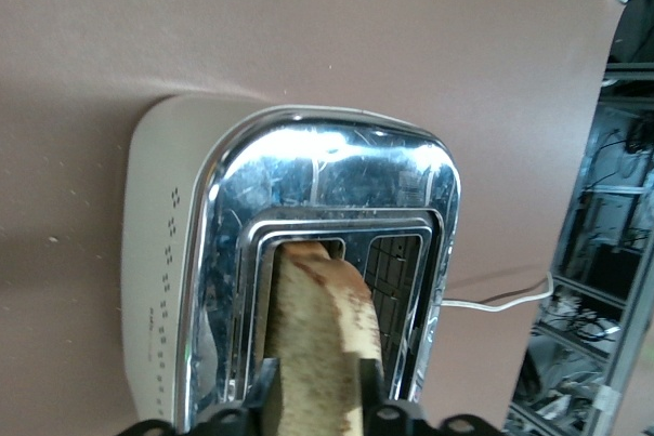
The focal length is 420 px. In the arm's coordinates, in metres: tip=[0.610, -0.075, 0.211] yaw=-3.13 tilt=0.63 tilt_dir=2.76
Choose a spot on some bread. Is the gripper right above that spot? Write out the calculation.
Bread: at (321, 368)
Spot straight below the gripper: (296, 355)
Error right in the picture ≈ 0.006 m
Error up in the picture ≈ -0.004 m
Picture right, in the arm's axes = (cos(yaw), sin(yaw)) = (cos(-3.13), sin(-3.13)) = (-1.000, -0.012)
Picture up, in the arm's axes = (-sin(yaw), cos(yaw)) = (0.012, -1.000)
Move = error right × picture right + error up × picture up = 0.006 × (-1.000, -0.012) + (-0.004) × (0.012, -1.000) = (-0.006, 0.004) m
Target = tip + move = (0.610, -0.075) + (-0.006, 0.004) = (0.604, -0.071) m
Distance to move = √((-0.006)² + 0.004²) = 0.007 m
Lined up (within 0.02 m)? 0.007 < 0.02, so yes
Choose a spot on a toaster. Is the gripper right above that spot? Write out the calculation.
Toaster: at (161, 293)
Spot straight below the gripper: (296, 355)
Error right in the picture ≈ -0.041 m
Error up in the picture ≈ 0.017 m
Picture right, in the arm's axes = (cos(yaw), sin(yaw)) = (cos(-3.13), sin(-3.13)) = (-1.000, -0.012)
Picture up, in the arm's axes = (-sin(yaw), cos(yaw)) = (0.012, -1.000)
Move = error right × picture right + error up × picture up = -0.041 × (-1.000, -0.012) + 0.017 × (0.012, -1.000) = (0.041, -0.017) m
Target = tip + move = (0.610, -0.075) + (0.041, -0.017) = (0.651, -0.092) m
Distance to move = √(0.041² + (-0.017)²) = 0.044 m
Lined up (within 0.02 m)? 0.044 ≥ 0.02, so no
